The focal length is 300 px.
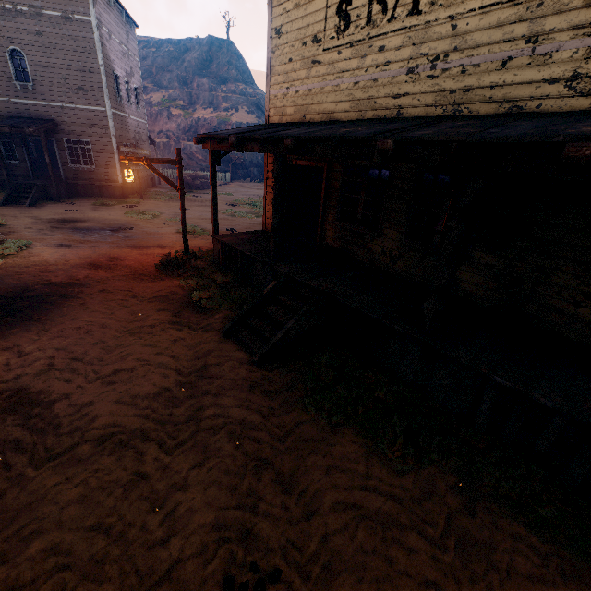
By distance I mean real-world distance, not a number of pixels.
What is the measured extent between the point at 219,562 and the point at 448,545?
223cm

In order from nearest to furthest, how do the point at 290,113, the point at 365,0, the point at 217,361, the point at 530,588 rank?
the point at 530,588 → the point at 217,361 → the point at 365,0 → the point at 290,113

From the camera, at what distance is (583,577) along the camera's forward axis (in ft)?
9.17

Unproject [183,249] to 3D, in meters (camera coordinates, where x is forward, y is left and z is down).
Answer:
(10.61, 4.03, -1.64)

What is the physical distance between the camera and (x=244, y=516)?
10.00 ft

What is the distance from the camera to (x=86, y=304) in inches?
268

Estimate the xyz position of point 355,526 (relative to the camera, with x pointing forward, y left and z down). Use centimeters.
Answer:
(305, -63, 239)

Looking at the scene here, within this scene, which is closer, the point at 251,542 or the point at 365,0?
the point at 251,542

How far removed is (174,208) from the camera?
18.1 m

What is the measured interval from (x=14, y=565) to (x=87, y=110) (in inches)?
844

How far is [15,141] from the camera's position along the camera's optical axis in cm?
1689

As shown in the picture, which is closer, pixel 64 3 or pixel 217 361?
pixel 217 361

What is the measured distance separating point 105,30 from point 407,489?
24728mm

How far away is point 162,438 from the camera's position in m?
3.80

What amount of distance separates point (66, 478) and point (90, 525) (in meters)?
0.69

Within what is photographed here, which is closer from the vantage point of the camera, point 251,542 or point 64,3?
point 251,542

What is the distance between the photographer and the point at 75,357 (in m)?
5.11

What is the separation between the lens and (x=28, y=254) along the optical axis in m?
9.37

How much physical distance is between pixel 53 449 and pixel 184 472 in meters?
1.65

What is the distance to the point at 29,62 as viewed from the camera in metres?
15.6

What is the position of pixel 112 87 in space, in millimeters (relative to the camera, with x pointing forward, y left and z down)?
(17438, 10817, -12288)

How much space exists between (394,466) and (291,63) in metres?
9.36

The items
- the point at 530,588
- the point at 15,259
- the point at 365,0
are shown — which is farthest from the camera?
the point at 15,259
